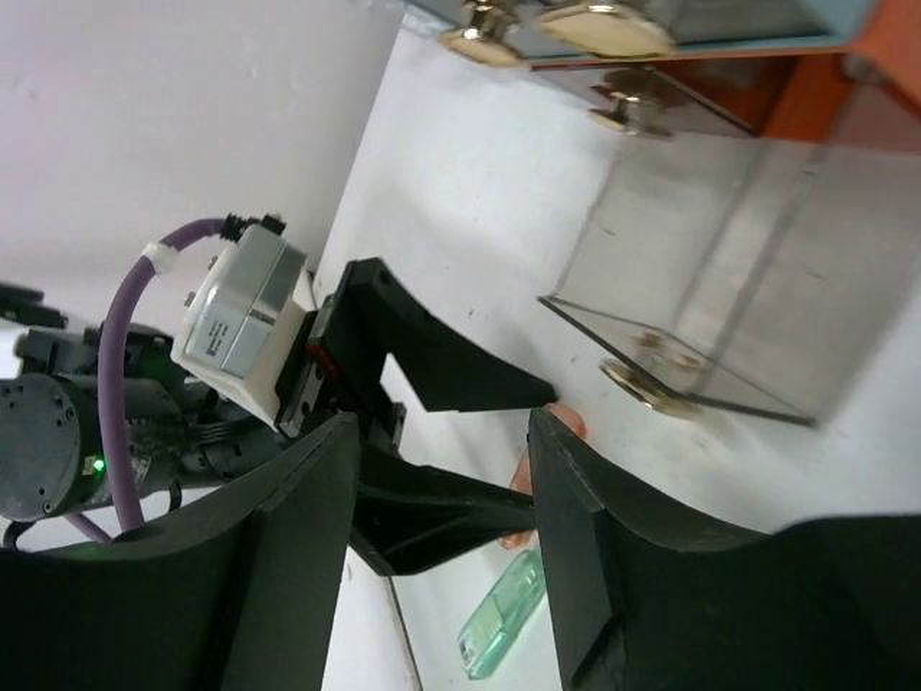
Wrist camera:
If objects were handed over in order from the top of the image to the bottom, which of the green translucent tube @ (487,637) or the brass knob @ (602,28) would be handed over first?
the brass knob
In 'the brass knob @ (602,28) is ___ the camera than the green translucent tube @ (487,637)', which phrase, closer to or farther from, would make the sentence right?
closer to
